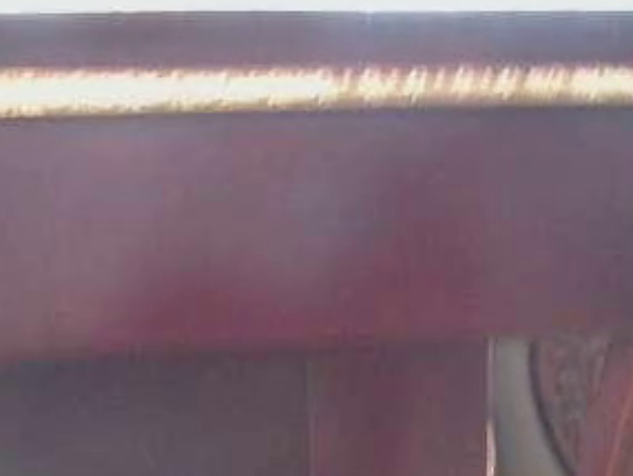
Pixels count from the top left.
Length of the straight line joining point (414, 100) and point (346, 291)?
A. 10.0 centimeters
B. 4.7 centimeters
A
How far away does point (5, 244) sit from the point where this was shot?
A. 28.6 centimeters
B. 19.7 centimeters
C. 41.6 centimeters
C
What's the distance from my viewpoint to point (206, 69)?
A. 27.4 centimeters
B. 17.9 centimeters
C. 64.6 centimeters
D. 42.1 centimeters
D
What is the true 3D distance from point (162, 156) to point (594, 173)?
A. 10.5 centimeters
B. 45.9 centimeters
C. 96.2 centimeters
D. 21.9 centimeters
D
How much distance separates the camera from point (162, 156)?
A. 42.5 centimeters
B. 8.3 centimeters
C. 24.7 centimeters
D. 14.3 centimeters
A
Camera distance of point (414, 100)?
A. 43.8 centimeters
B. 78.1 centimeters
A
